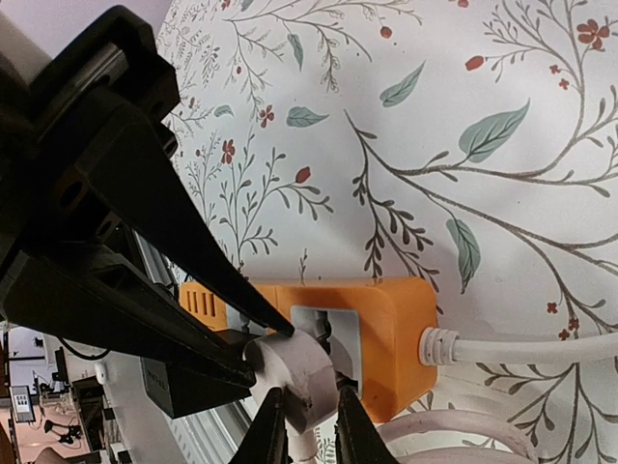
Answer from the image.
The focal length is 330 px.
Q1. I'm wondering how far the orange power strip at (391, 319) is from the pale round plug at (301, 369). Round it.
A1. 3 cm

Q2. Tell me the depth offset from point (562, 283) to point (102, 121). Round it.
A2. -2 cm

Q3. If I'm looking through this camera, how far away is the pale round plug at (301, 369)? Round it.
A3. 9 cm

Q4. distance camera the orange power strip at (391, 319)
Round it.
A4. 10 cm

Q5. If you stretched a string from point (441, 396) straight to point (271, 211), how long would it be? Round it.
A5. 13 cm

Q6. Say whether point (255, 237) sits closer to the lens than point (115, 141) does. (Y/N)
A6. N

